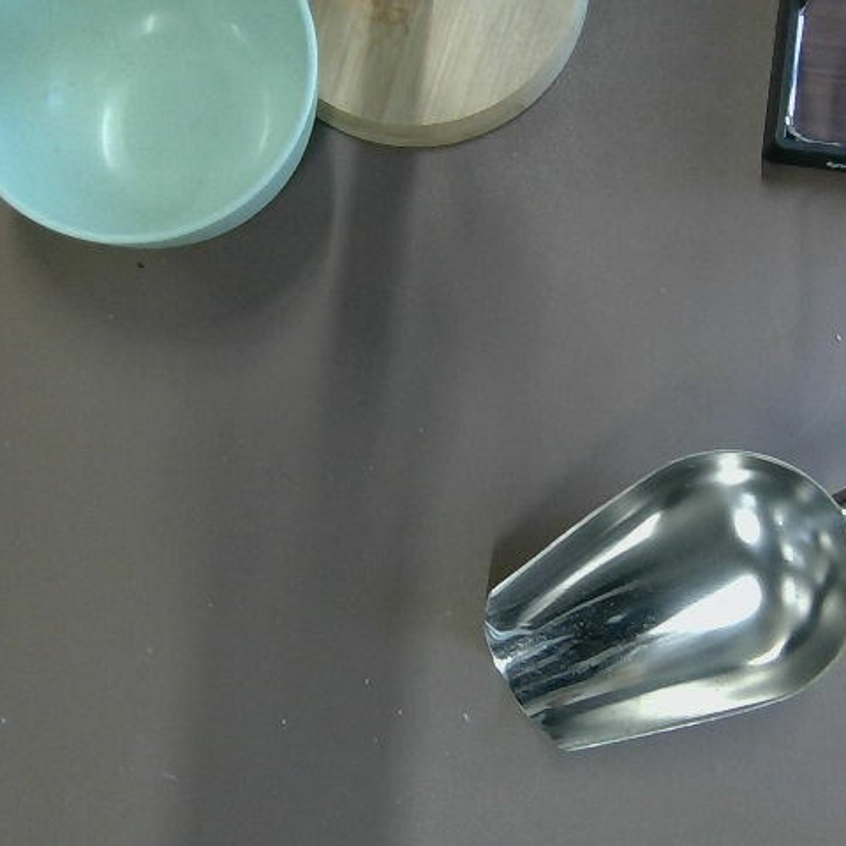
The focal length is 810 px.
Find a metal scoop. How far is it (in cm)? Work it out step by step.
Location: (684, 601)
Endpoints: (765, 455), (822, 670)
Span in pixels = √((822 - 765)² + (670 - 455)²) = 222 px
Physical span ≈ 8.2 cm
Depth = focal length × physical span / span in pixels = 810 × 8.2 / 222 = 29.9 cm
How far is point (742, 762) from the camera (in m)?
0.337
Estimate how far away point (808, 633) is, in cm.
30.8
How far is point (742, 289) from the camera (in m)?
0.350
